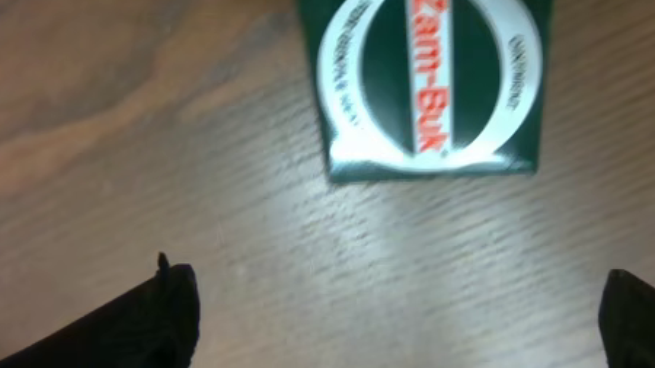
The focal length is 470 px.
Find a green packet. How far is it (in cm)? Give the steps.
Position in the image: (424, 16)
Edge pixels: (311, 63), (546, 52)
Span in the image = √((546 − 311)² + (63 − 52)²) = 235 px
Actual span ≈ 5.8 cm
Depth = focal length × actual span ÷ span in the image = 470 × 5.8 ÷ 235 = 11.6 cm
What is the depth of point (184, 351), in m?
0.085
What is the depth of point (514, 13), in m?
0.113
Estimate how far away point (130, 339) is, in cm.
7.0
